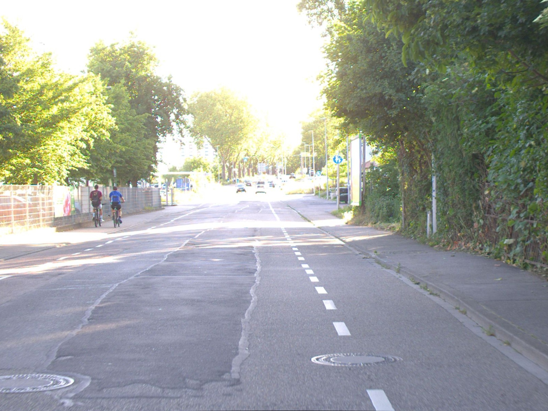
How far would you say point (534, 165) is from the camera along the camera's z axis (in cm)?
1867

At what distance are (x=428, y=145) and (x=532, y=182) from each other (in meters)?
14.1

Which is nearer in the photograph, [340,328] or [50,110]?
[340,328]

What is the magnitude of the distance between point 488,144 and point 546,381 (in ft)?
45.9

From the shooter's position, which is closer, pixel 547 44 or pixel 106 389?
pixel 106 389

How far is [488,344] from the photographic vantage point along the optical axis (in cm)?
1082

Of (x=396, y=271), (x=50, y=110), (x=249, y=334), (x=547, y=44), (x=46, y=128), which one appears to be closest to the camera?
(x=249, y=334)

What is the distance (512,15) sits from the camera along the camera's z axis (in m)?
12.0

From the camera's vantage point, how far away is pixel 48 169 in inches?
1766

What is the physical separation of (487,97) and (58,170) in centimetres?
2640

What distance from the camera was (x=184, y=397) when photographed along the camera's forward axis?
320 inches

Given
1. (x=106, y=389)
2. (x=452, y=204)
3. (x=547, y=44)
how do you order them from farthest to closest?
(x=452, y=204)
(x=547, y=44)
(x=106, y=389)

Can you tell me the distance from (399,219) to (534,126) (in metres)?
22.8

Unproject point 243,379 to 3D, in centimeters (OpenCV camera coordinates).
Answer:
(-23, 130, 879)

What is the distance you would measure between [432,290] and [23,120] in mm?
18544

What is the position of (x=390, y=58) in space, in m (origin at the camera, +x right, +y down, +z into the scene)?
(2.64, -3.30, 26.46)

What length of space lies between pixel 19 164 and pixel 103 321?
25.4 meters

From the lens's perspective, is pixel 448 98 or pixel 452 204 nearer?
pixel 448 98

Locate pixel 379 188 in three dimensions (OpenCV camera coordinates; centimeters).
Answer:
(414, -64, 4586)

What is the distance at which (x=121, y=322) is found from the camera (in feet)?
40.8

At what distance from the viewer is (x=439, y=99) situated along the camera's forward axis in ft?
79.2

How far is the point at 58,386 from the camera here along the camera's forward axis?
27.9 feet

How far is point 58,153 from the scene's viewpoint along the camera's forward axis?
127ft
